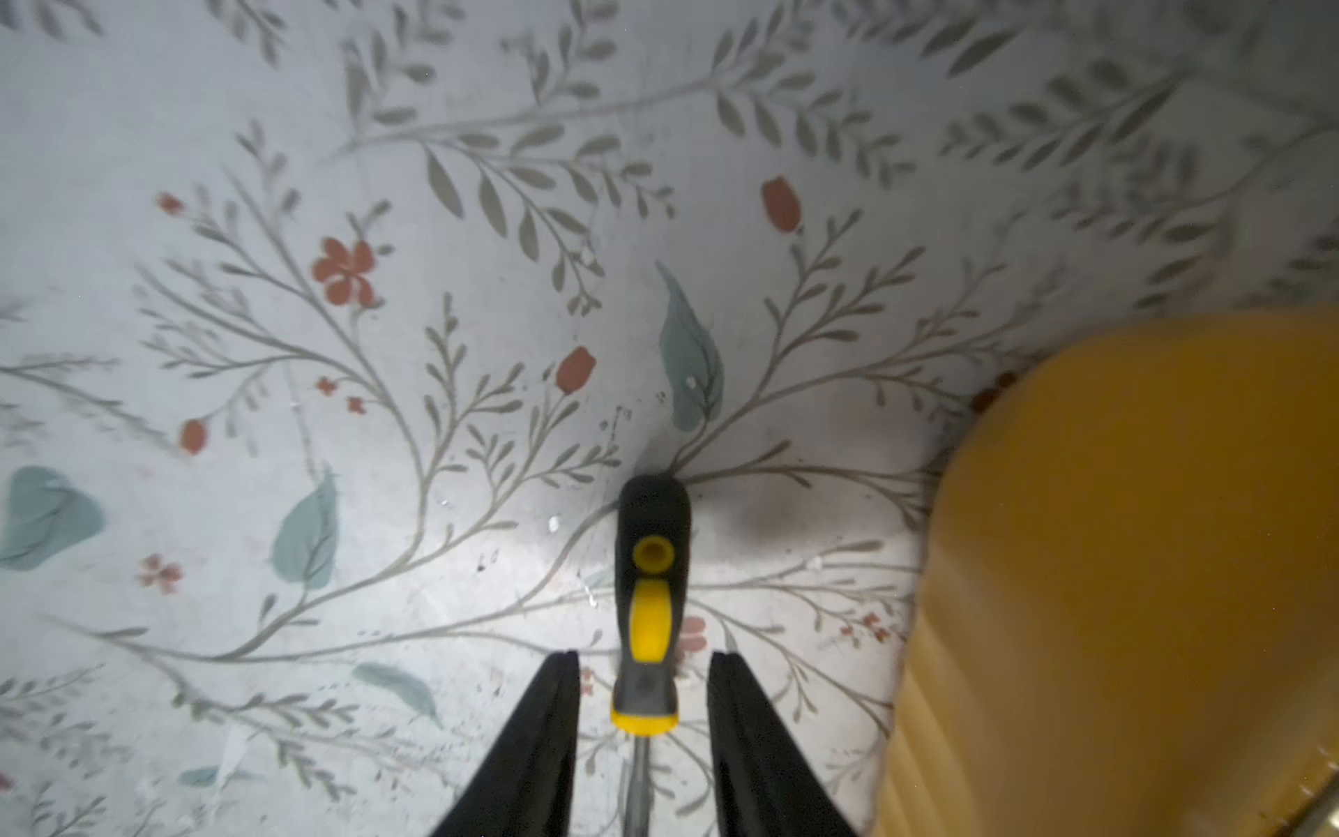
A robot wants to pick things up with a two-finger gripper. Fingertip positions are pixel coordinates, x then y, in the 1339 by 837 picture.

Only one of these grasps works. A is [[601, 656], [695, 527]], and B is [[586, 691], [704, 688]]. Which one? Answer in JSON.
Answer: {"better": "B", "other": "too_narrow"}

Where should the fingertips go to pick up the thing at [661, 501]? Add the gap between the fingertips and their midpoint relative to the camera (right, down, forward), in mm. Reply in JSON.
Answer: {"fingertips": [[568, 596], [727, 598]], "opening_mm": 37, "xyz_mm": [0, 41, 111]}

